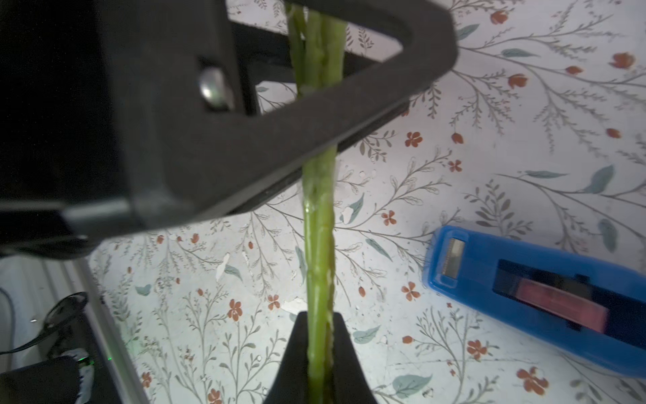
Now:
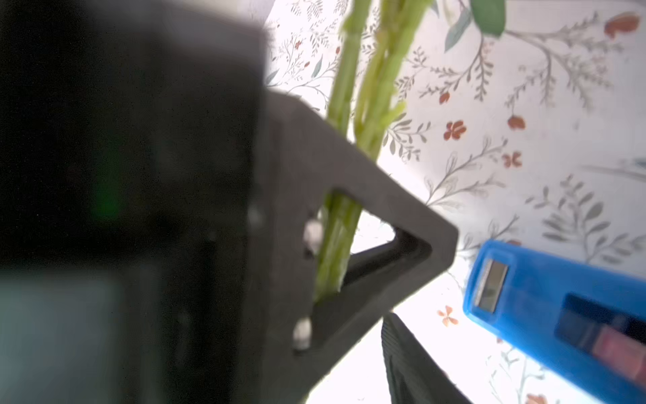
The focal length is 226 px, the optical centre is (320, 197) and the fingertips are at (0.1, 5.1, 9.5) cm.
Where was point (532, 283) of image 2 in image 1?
[478, 254]
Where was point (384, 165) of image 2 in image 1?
[356, 163]
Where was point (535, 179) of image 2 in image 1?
[470, 181]
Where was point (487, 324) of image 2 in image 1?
[447, 289]
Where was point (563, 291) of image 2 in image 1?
[496, 258]
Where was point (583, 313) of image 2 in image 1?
[509, 271]
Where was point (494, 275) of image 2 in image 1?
[455, 250]
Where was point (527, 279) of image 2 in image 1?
[475, 251]
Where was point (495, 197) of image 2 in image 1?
[444, 193]
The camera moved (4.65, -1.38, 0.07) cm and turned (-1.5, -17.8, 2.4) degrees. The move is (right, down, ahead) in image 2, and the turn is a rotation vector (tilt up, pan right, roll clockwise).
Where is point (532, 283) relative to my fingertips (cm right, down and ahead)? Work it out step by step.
In image 1: (478, 254)
Lens distortion: small
Without the rotation = (478, 254) rotated by (1.5, 17.8, -2.4) degrees = (619, 256)
Shift in x = 619 − 532 = 87 px
Pixels from centre = 619 − 320 = 299 px
Depth = (focal length × move right − pixels from centre × move ahead) / shift = (226 × 4.65 − 299 × 0.07) / 87 = (1050.9 − 20.93) / 87 = 1029.97 / 87 = 11.8 cm
Right of the camera ≈ 11.1 cm
Down from the camera ≈ 4.2 cm
From the fingertips = (right, down, depth) − fingertips = (11.1, 4.2, 11.8) − (0.1, 5.1, 9.5) = (11.0, -0.9, 2.3) cm
Between the fingers? no
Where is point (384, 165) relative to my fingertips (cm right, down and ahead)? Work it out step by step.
In image 1: (356, 163)
Lens distortion: small
Without the rotation = (356, 163) rotated by (1.5, 17.8, -2.4) degrees = (433, 150)
Shift in x = 433 − 384 = 49 px
Pixels from centre = 433 − 320 = 113 px
Depth = (focal length × move right − pixels from centre × move ahead) / shift = (226 × 4.65 − 113 × 0.07) / 49 = (1050.9 − 7.91) / 49 = 1042.99 / 49 = 21.3 cm
Right of the camera ≈ 6.1 cm
Down from the camera ≈ -2.8 cm
From the fingertips = (right, down, depth) − fingertips = (6.1, -2.8, 21.3) − (0.1, 5.1, 9.5) = (6.0, -7.9, 11.8) cm
Between the fingers? no
